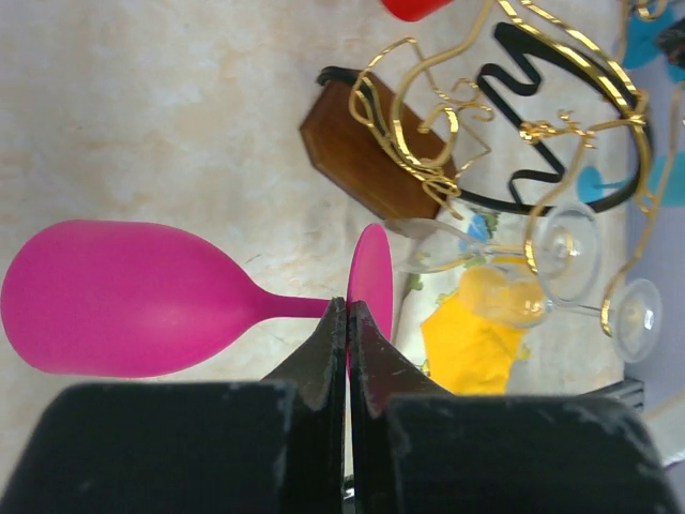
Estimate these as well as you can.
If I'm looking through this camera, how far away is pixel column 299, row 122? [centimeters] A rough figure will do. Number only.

47

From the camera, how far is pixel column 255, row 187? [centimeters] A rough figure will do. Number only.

45

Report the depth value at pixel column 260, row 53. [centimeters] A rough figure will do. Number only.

44

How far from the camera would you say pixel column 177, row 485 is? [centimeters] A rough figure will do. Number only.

3

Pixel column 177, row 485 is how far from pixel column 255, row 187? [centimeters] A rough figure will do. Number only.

44

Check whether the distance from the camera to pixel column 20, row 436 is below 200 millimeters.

Nope.

